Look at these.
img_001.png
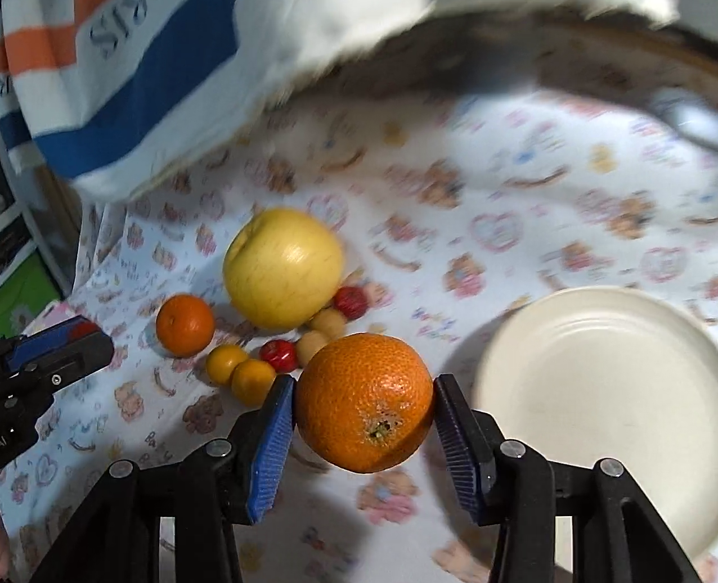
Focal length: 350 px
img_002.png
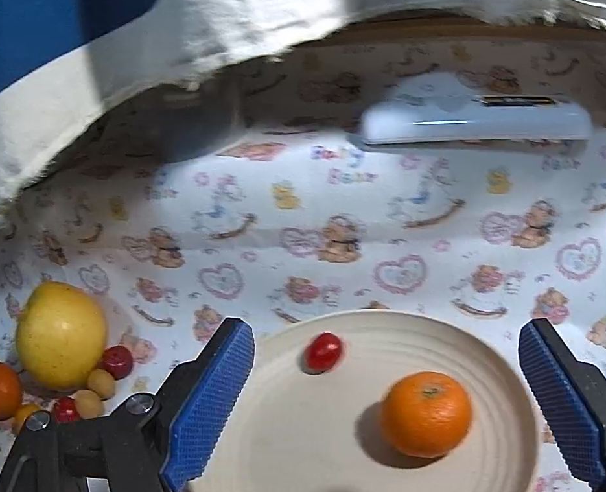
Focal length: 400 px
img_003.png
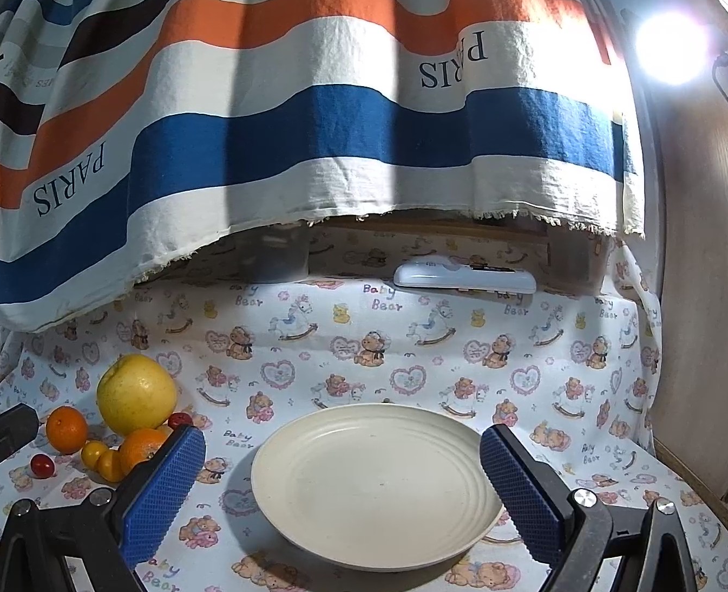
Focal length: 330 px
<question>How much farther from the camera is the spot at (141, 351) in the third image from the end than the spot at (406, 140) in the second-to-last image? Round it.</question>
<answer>2 inches.</answer>
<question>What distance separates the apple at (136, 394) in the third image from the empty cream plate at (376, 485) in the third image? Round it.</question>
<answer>Approx. 9 inches.</answer>
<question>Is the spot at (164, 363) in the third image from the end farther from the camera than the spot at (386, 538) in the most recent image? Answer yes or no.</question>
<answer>Yes.</answer>
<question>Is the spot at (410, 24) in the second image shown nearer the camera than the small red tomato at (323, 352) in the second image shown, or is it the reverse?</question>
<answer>The small red tomato at (323, 352) in the second image shown.</answer>
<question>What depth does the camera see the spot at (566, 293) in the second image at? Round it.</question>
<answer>Approx. 10 inches.</answer>
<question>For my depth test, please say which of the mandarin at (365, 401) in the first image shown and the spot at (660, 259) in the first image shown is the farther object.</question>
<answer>The spot at (660, 259) in the first image shown.</answer>
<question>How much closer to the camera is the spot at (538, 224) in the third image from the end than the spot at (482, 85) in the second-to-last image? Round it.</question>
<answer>3 inches.</answer>
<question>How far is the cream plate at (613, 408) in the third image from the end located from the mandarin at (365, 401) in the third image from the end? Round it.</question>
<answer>Approx. 6 inches.</answer>
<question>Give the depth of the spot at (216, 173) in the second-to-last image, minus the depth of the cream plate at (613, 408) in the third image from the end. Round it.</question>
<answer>4 inches.</answer>
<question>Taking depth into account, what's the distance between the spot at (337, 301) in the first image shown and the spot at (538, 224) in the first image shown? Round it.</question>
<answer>Approx. 6 inches.</answer>
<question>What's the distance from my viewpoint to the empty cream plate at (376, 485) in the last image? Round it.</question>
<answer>Approx. 9 inches.</answer>
